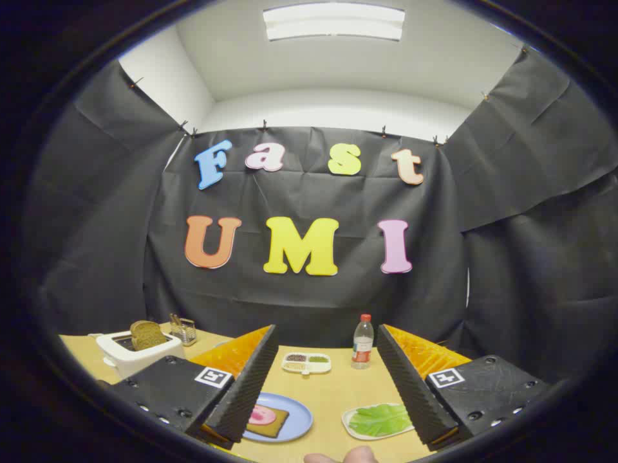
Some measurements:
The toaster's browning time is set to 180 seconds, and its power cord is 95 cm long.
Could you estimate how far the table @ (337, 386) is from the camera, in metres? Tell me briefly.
It's 0.404 m away.

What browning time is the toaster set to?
180 seconds

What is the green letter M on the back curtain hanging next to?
The M is yellow, not green; it hangs between the U and the I.

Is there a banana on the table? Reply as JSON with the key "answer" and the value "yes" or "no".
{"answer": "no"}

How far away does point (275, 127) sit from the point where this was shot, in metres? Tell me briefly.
About 1.226 m from the camera.

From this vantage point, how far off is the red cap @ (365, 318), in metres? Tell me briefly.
0.569 m.

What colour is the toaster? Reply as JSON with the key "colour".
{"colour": "white"}

